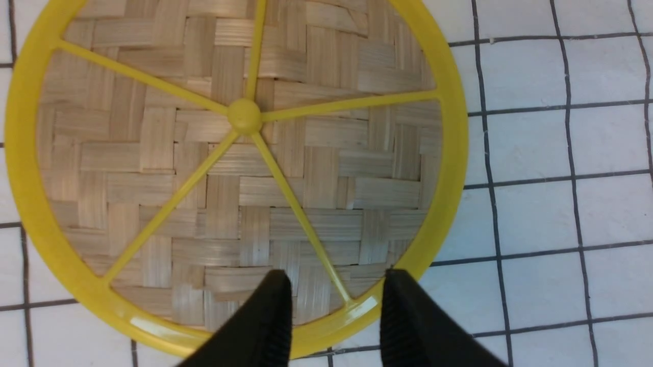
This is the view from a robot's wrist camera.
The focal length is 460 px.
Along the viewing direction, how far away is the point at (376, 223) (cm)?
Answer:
21.3 cm
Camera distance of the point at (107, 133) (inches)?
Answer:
7.9 in
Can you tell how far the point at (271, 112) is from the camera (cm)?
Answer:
19.8 cm
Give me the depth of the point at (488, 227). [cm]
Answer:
23.9 cm
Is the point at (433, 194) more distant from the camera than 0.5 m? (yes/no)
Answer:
no
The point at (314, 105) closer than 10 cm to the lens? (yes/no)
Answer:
no
